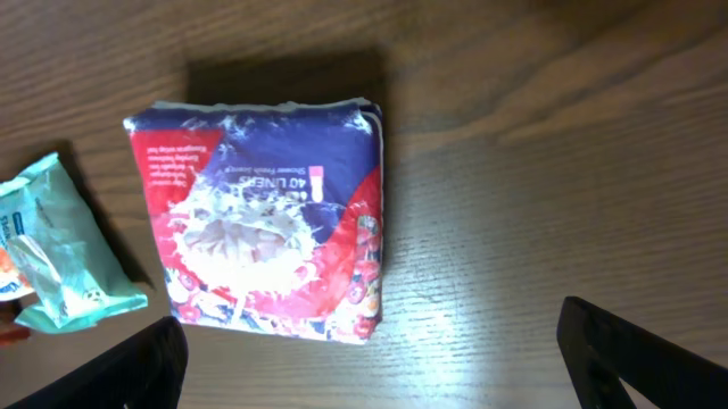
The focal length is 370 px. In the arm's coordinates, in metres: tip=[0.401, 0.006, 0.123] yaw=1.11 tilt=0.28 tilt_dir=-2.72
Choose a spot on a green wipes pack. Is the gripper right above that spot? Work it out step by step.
Green wipes pack: at (54, 243)
Going straight down, the gripper lands at: (409, 206)
Offset right in the picture ≈ -0.230 m
Offset up in the picture ≈ -0.031 m
Picture right, in the arm's axes = (cos(yaw), sin(yaw)) = (cos(1.11), sin(1.11)) = (0.445, 0.896)
Picture up, in the arm's axes = (-sin(yaw), cos(yaw)) = (-0.896, 0.445)
Move = offset right × picture right + offset up × picture up = -0.230 × (0.445, 0.896) + (-0.031) × (-0.896, 0.445) = (-0.075, -0.220) m
Target = tip + move = (0.401, 0.006) + (-0.075, -0.220) = (0.326, -0.214) m
Length of the move = √((-0.075)² + (-0.220)²) = 0.232 m
Lined up (within 0.02 m)? 0.232 ≥ 0.02, so no
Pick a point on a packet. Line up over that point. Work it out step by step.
Packet: at (262, 174)
Going straight down, the gripper lands at: (409, 206)
Offset right in the picture ≈ -0.064 m
Offset up in the picture ≈ 0.027 m
Picture right, in the arm's axes = (cos(yaw), sin(yaw)) = (cos(1.11), sin(1.11)) = (0.445, 0.896)
Picture up, in the arm's axes = (-sin(yaw), cos(yaw)) = (-0.896, 0.445)
Move = offset right × picture right + offset up × picture up = -0.064 × (0.445, 0.896) + 0.027 × (-0.896, 0.445) = (-0.053, -0.045) m
Target = tip + move = (0.401, 0.006) + (-0.053, -0.045) = (0.348, -0.039) m
Length of the move = √((-0.053)² + (-0.045)²) = 0.070 m
Lined up before the move (within 0.02 m)? 0.070 ≥ 0.02, so no
